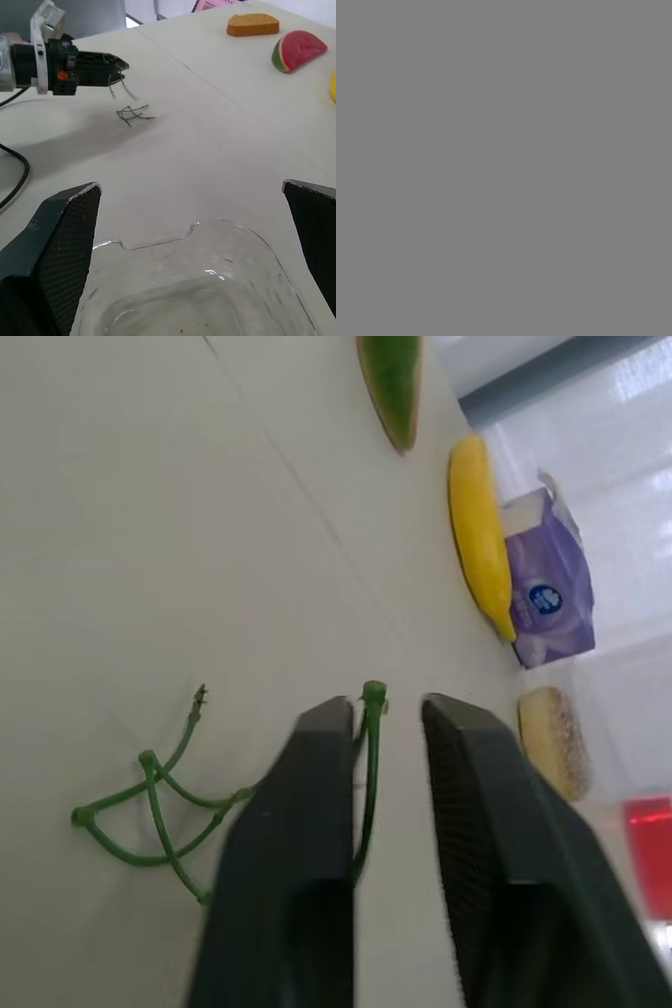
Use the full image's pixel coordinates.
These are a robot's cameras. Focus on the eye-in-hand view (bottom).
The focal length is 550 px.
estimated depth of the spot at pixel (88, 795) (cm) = 11.3
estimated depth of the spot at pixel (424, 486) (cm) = 37.5
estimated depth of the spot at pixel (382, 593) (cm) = 26.9
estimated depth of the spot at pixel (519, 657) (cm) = 47.5
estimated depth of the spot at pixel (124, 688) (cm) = 12.7
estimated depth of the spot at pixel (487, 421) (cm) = 72.3
